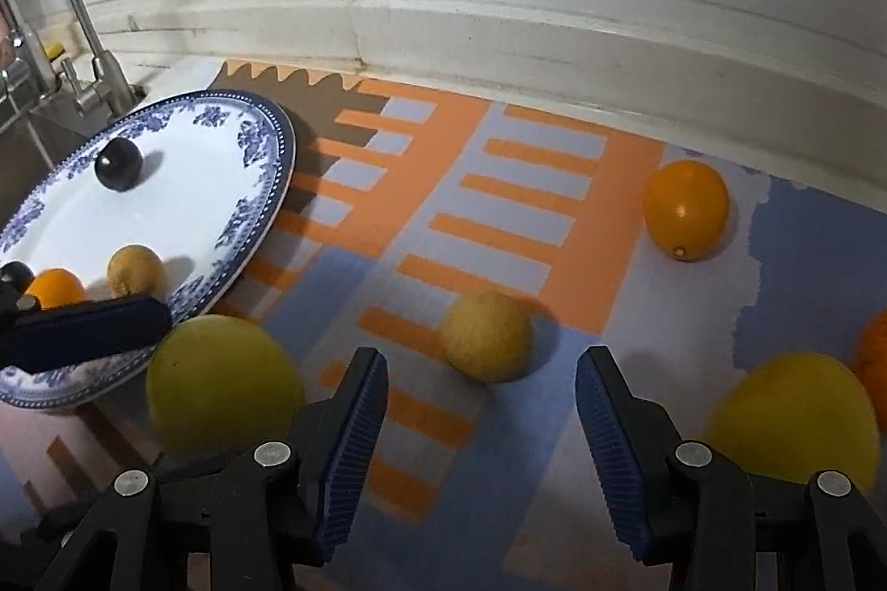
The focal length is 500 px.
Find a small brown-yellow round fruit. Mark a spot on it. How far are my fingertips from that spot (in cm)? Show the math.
Where the fingertips would meet: at (485, 362), depth ≈ 12.9 cm
Small brown-yellow round fruit: at (484, 331), depth ≈ 13.8 cm
Ahead = object depth - fingertip depth = 13.8 - 12.9 = 0.9 cm
Right of the fingertips ≈ 0.0 cm
Down from the fingertips ≈ -0.7 cm
Straight-line distance = sqrt(ahead^2 + right^2 + down^2) = sqrt(0.9^2 + 0.0^2 + (-0.7)^2) = 1.1 cm
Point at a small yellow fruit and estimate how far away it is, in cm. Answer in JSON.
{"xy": [134, 272], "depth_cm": 16.0}
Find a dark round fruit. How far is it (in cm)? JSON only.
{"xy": [120, 159], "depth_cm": 22.4}
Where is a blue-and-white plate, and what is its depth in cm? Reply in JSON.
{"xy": [215, 152], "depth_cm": 24.1}
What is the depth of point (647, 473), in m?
0.072
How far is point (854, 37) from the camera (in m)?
0.171
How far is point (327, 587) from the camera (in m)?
0.105
